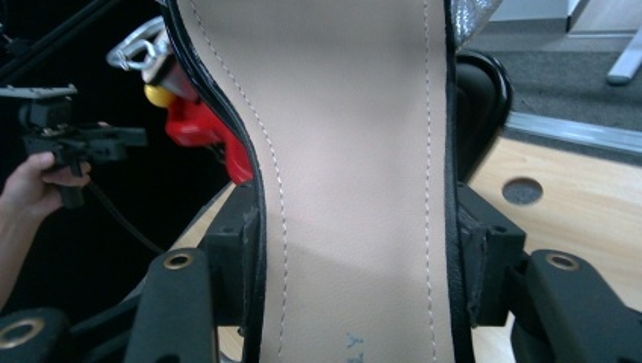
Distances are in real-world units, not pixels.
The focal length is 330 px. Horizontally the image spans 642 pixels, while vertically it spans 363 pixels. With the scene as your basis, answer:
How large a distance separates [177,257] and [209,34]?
5.7 centimetres

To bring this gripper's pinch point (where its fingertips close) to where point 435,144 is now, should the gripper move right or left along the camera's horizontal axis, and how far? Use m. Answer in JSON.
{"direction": "right", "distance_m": 0.020}

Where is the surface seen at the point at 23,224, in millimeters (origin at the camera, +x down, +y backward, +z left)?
(61, -455, 413)

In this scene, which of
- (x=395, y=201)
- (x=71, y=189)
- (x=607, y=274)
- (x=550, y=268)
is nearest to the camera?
(x=550, y=268)

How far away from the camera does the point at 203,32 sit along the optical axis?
0.084m

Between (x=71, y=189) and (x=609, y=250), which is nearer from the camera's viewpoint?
(x=609, y=250)

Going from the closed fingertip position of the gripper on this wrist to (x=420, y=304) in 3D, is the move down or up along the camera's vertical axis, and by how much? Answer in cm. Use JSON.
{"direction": "down", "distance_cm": 2.2}

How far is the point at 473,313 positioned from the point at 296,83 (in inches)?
2.72

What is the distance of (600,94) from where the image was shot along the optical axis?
1208mm

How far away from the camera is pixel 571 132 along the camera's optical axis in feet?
3.835

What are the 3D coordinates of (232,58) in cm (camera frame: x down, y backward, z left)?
(-3.2, -8.6, 2.3)

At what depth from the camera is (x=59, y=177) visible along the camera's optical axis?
44.5 centimetres

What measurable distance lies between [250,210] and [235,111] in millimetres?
27

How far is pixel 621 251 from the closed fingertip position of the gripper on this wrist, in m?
0.430

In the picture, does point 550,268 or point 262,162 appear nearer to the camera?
point 550,268

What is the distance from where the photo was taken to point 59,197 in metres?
0.472

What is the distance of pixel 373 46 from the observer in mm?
86

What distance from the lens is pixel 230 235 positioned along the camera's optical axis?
6.8 cm

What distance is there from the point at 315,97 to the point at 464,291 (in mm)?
59

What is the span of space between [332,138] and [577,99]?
5.033 feet

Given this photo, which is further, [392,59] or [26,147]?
[26,147]

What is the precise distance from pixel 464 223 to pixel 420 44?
0.156ft

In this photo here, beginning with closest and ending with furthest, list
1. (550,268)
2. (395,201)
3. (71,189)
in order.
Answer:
(550,268) < (395,201) < (71,189)

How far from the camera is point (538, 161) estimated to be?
0.483 m

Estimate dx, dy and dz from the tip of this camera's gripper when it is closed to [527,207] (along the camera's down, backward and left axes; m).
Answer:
(0.030, -0.336, -0.275)

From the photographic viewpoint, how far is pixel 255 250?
0.251 feet

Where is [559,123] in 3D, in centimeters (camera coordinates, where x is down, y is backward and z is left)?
(-21.5, -121.0, -88.5)
